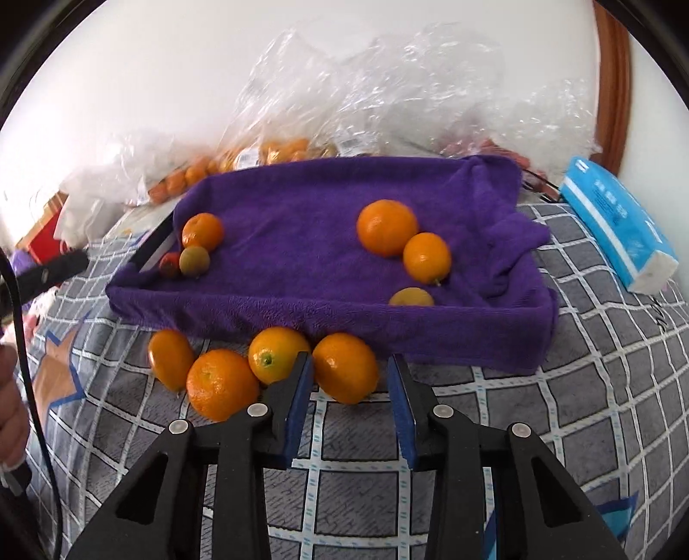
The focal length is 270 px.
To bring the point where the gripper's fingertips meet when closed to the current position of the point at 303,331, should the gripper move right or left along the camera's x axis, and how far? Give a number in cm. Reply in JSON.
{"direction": "left", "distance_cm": 2.5}

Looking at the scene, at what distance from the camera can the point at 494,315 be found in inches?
4.42

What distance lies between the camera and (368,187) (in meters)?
0.266

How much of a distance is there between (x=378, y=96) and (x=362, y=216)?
194 millimetres

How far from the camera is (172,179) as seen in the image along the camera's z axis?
1.152ft

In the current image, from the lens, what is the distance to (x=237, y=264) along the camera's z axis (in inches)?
8.12

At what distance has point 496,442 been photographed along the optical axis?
0.062 metres

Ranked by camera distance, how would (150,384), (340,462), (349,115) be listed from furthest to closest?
(349,115), (150,384), (340,462)

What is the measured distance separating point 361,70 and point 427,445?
0.388m

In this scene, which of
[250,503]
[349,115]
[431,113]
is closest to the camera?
[250,503]

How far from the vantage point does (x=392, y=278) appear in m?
0.177

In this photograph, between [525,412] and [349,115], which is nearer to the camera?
[525,412]

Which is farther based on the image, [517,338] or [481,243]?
[481,243]

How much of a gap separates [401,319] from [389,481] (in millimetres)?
77

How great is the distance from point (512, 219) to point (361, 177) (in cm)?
16.6

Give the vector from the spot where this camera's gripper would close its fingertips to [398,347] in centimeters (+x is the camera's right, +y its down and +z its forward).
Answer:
(2.4, -0.9, 0.3)

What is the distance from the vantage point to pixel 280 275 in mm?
192

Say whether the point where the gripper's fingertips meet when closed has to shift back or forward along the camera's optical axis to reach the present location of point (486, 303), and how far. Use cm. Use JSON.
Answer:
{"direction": "forward", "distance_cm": 1.9}

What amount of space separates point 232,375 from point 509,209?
0.705ft

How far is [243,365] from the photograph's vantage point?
0.123 metres

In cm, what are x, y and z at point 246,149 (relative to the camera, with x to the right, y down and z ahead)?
(-15.9, -22.0, 34.1)

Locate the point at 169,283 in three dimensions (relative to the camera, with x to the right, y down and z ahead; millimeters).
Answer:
(-163, -9, 199)

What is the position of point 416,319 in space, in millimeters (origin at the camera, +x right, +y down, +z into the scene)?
(31, 12, 120)

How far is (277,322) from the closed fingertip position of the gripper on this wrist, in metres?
0.045

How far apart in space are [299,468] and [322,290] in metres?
0.112

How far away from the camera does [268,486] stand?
0.324 feet
